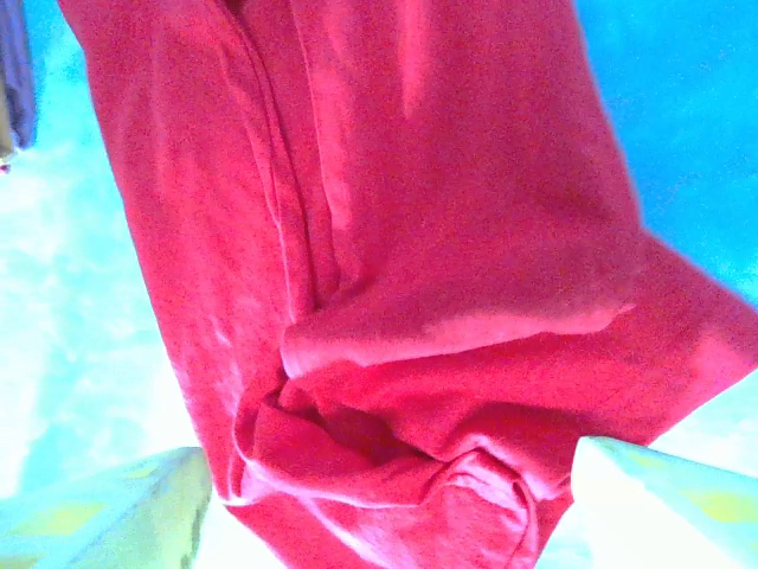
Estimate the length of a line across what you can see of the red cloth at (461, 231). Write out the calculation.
Physical size ≈ 22.4 cm
Edges: (160, 324), (628, 181)
Size in pixels = √((628 − 160)² + (324 − 181)²) = 489 px
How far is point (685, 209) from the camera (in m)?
0.17
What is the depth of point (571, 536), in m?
0.18
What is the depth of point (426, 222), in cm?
19.4
